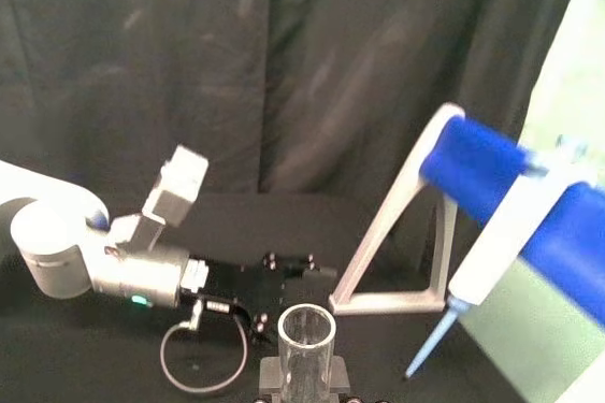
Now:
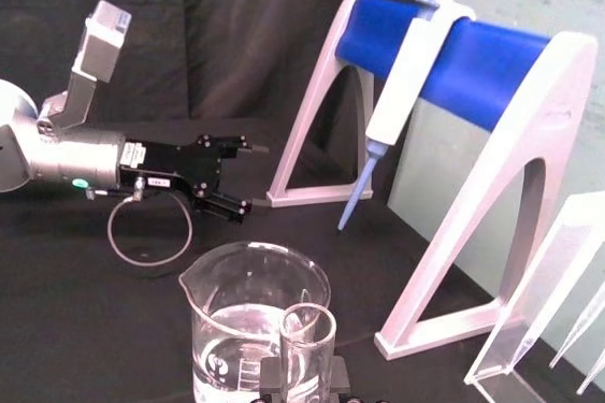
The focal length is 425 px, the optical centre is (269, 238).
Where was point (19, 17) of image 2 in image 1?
[108, 95]
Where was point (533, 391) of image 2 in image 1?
out of view
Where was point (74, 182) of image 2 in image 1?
[133, 298]
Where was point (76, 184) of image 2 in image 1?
[135, 300]
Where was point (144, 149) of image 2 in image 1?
[207, 269]
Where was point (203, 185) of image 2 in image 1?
[263, 317]
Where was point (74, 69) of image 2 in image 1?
[145, 212]
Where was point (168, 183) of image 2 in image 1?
[227, 308]
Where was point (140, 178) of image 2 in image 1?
[199, 302]
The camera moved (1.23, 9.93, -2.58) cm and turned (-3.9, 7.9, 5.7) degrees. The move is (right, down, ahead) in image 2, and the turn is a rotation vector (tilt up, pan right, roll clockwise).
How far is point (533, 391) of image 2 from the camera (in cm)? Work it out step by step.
In image 1: out of view, so can't triangulate
Depth by eye ≈ 36.1 cm
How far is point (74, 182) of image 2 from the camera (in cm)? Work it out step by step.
In image 1: (133, 298)
Lens distortion: small
Without the rotation = (133, 298) rotated by (3.9, -7.9, -5.7) degrees = (72, 288)
Parallax in y = 288 − 182 = 106 px
Pixels from centre = 288 − 238 = 50 px
Depth = (focal length × move down − pixels from centre × move ahead) ÷ parallax = (425 × 9.93 − 50 × (-2.58)) ÷ 106 = (4220.25 − (-129)) ÷ 106 = 4349.25 ÷ 106 = 41.0 cm
